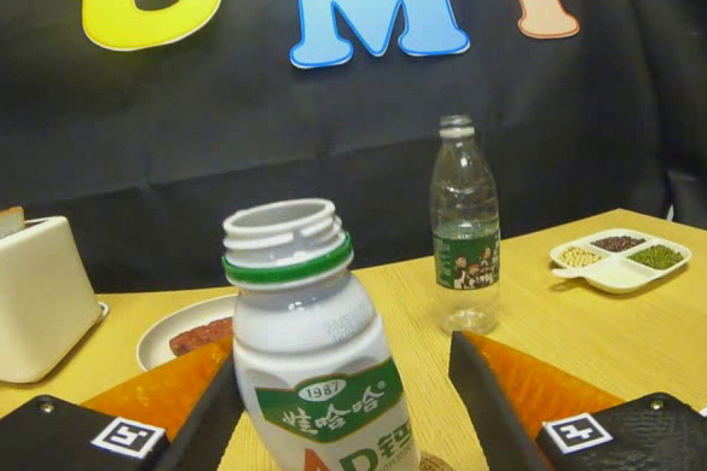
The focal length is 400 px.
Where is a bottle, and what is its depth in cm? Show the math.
Pixel: (467, 216)
Edges: (430, 224), (498, 224)
Apparent size = 498 - 430 = 68 px
True size ≈ 5.7 cm
Depth = focal length * true size / apparent size = 400 * 5.7 / 68 = 33.5 cm
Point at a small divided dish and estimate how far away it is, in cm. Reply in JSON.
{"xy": [616, 274], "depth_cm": 38.2}
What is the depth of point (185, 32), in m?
0.587
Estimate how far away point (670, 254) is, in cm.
37.5
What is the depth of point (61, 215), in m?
0.561
